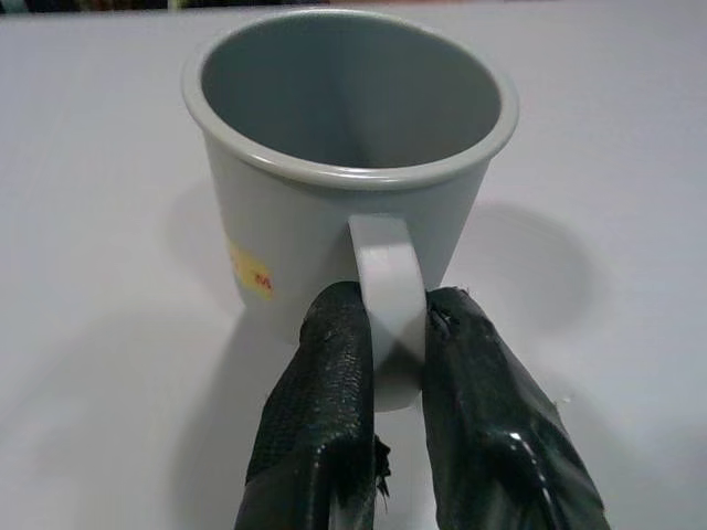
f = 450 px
(1) I'm curious how wide the mug handle located at (382, 277) is. Answer in m. Number only.
Solution: 0.010
(2) Could you tell me how long the mug handle located at (382, 277) is in the real world (m)? Number only.
Solution: 0.038
